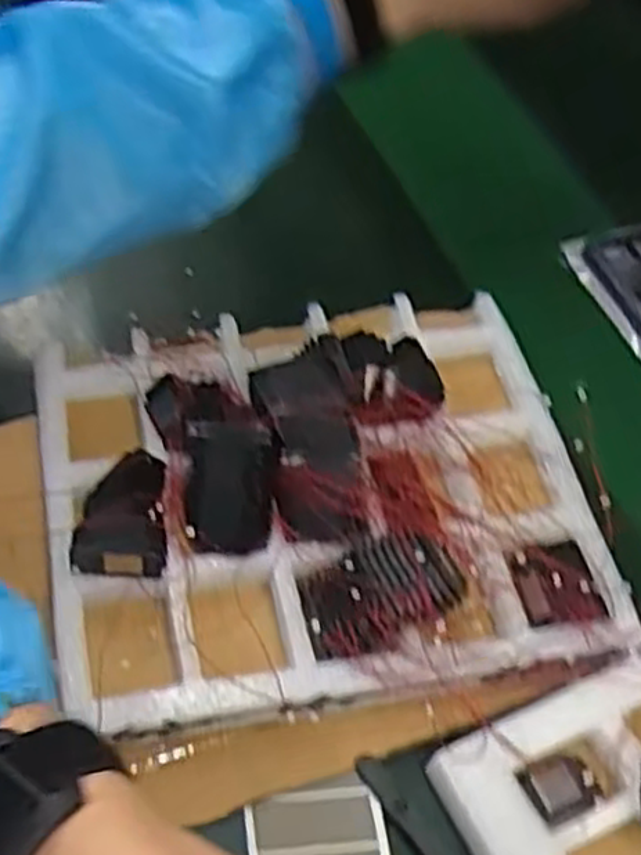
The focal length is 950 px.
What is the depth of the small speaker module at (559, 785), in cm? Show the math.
Opposite edges: (542, 758), (577, 817)
Actual span ≈ 2.8 cm
Span in pixels = √((577 - 542)² + (817 - 758)²) = 69 px
Depth = focal length × actual span / span in pixels = 950 × 2.8 / 69 = 38.6 cm
